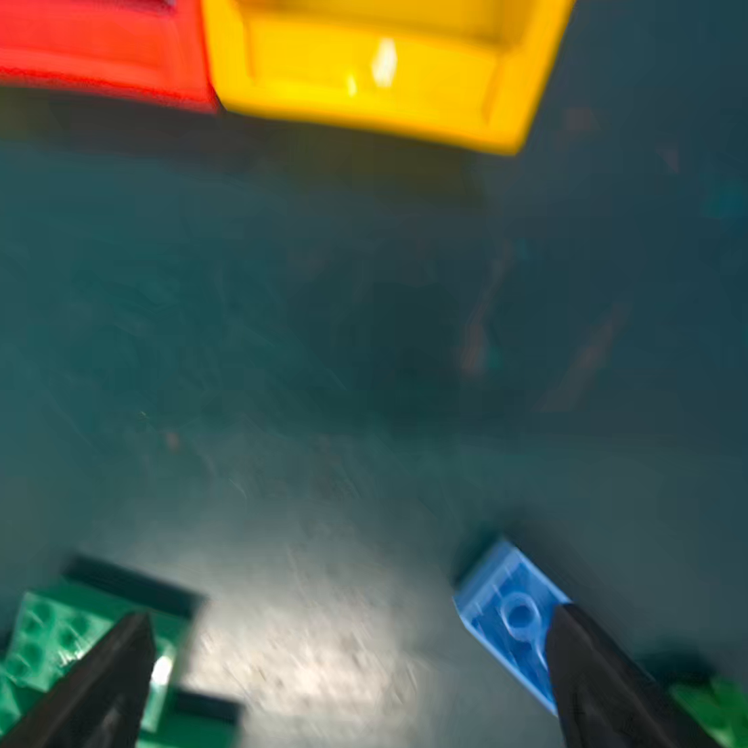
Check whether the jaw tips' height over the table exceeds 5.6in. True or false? False
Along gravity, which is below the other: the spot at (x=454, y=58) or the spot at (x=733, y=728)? The spot at (x=733, y=728)
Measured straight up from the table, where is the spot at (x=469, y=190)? ~0.0in
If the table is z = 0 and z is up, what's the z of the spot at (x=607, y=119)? ~0.0in
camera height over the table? ~7.9in
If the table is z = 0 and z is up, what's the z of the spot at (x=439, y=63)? ~1.8in
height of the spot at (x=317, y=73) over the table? ~1.6in
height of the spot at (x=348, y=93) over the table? ~1.4in
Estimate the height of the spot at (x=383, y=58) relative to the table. ~1.8in
